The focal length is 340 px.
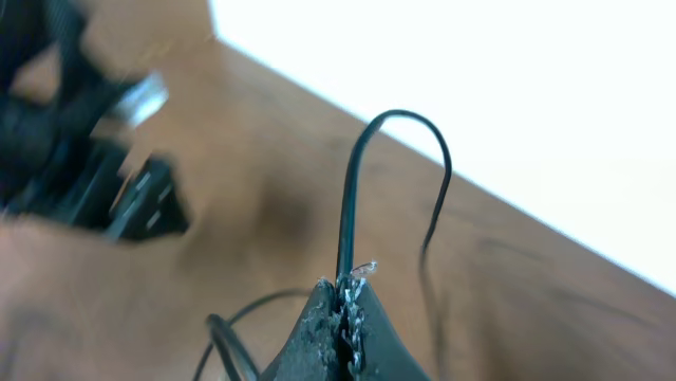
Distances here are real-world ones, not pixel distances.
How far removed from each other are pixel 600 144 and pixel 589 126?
0.025 metres

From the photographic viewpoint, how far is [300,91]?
28.19 inches

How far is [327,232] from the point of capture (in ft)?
1.547

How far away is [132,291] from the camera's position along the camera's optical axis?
400 mm

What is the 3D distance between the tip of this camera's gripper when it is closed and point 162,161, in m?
0.206

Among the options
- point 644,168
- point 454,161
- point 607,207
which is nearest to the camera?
point 644,168

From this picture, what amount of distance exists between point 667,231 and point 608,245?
2.54 inches

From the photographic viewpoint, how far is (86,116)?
9.12 inches

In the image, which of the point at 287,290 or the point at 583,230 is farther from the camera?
the point at 583,230

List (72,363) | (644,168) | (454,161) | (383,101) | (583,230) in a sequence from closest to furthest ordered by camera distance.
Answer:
(72,363)
(644,168)
(583,230)
(454,161)
(383,101)

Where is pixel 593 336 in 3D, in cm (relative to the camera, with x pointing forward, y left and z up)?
(38.7, -29.5, -16.8)

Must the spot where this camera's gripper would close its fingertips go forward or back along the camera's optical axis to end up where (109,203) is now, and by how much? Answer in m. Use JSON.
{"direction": "forward", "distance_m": 0.129}

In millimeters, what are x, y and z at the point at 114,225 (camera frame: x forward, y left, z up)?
(225, 146, -24)

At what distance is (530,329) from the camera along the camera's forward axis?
1.280 feet

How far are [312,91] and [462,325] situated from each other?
52.3cm

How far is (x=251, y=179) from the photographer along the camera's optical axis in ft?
1.751

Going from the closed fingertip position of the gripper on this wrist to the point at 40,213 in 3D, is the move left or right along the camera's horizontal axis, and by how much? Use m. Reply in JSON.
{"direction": "left", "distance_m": 0.188}

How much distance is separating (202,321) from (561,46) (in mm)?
504

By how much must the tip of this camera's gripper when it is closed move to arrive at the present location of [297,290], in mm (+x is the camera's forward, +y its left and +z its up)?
(317, 45, -87)

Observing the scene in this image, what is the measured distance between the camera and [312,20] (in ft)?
2.071

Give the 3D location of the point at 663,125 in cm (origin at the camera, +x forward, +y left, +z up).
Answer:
(34.8, -33.7, 6.5)

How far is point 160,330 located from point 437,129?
0.470 metres

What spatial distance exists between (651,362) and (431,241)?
0.855ft

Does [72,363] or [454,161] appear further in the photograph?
[454,161]

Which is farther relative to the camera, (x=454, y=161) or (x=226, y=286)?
(x=454, y=161)

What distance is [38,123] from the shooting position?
0.202 metres

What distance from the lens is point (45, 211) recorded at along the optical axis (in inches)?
8.52
